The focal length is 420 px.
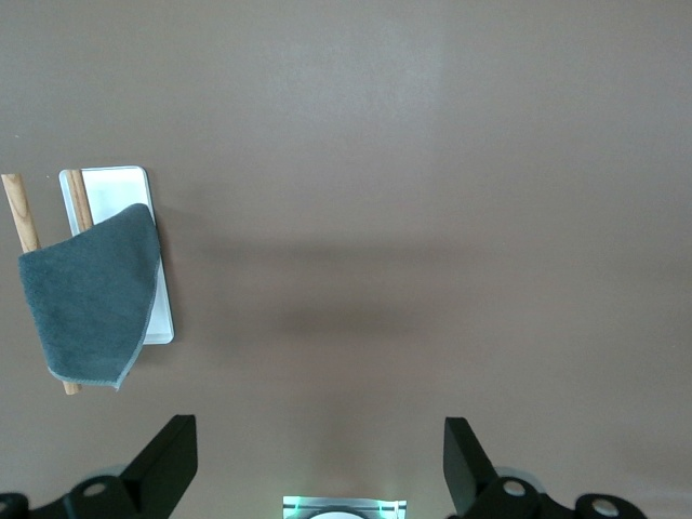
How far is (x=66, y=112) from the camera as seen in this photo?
50.2cm

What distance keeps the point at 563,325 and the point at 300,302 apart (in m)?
0.368

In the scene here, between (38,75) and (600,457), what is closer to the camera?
(38,75)

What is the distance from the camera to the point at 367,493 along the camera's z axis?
2.167 ft

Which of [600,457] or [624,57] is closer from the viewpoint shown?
[624,57]

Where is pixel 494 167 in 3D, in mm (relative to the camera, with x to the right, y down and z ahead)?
(181, -121, 522)

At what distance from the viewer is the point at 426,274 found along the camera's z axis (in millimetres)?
560

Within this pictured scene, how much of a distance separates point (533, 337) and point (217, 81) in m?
0.532

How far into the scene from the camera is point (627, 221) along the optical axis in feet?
1.775

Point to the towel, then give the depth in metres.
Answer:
[93, 297], 0.447 metres

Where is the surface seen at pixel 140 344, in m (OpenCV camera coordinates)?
(-0.244, 0.093, 0.485)

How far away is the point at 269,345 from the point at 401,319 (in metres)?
0.188

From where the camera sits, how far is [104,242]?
44.8 centimetres

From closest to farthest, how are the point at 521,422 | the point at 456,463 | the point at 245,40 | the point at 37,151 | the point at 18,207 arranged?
the point at 456,463 < the point at 18,207 < the point at 245,40 < the point at 37,151 < the point at 521,422

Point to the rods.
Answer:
[18,211]

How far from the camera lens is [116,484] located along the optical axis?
0.343 feet

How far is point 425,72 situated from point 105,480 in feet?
1.644

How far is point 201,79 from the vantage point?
0.492 m

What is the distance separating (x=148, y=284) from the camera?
500 millimetres
